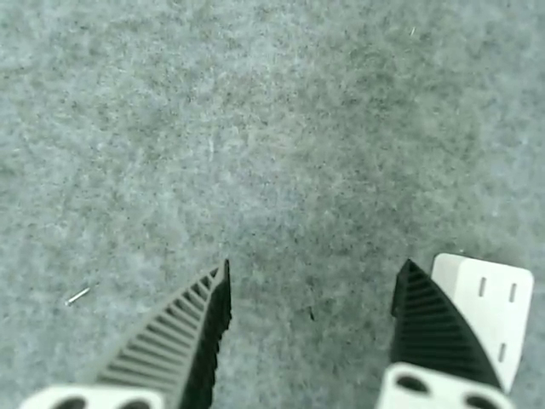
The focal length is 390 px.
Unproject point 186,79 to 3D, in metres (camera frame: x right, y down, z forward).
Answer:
(-0.027, -0.042, 0.134)

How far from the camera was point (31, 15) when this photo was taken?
13.0 cm

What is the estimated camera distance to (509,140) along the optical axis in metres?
0.147

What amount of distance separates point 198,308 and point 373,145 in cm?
8.5

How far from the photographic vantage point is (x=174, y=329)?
9.2 cm

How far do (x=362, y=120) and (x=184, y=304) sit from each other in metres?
0.089

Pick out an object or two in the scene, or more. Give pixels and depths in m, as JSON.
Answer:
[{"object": "outlet socket", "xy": [490, 306], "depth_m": 0.124}]

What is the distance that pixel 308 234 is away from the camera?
0.136 metres

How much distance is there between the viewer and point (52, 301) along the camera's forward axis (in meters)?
0.125

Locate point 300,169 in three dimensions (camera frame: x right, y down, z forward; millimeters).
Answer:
(13, -11, 137)

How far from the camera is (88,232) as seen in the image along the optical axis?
127 mm

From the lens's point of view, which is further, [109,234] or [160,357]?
[109,234]

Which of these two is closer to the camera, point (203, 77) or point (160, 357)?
point (160, 357)

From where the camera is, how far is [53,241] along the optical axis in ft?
0.413

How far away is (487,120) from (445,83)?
0.021 metres

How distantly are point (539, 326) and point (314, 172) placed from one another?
10.4cm

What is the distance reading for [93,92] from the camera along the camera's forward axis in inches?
5.12
